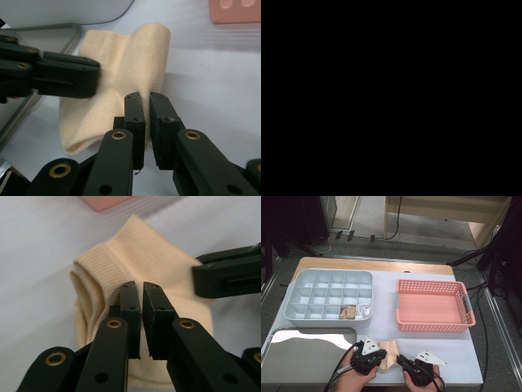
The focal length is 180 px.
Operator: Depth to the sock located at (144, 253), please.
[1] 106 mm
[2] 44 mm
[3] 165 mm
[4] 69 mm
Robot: 1
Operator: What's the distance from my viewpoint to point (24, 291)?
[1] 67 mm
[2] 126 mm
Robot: 2
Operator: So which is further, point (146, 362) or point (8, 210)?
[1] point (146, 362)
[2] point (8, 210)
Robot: 2
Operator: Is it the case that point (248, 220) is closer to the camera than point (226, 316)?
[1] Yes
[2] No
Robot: 2
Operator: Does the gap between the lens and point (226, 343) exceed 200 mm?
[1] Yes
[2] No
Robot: 2
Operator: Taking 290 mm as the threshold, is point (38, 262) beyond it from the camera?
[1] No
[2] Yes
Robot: 1
